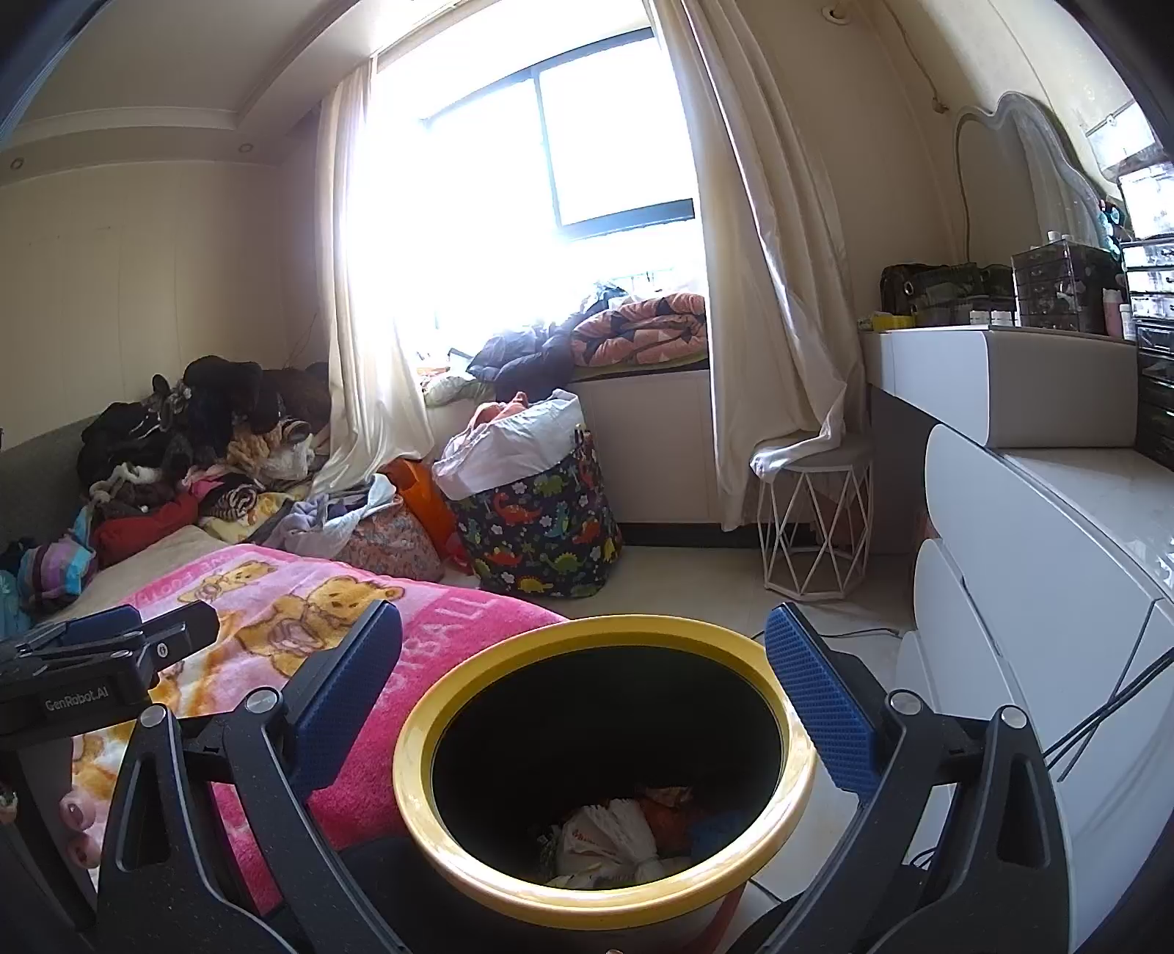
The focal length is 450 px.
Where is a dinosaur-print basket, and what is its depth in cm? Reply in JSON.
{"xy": [544, 531], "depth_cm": 133.0}
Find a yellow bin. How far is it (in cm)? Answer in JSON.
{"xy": [564, 717], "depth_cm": 36.4}
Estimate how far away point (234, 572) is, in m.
0.68
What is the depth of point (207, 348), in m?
1.84
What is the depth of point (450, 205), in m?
2.40
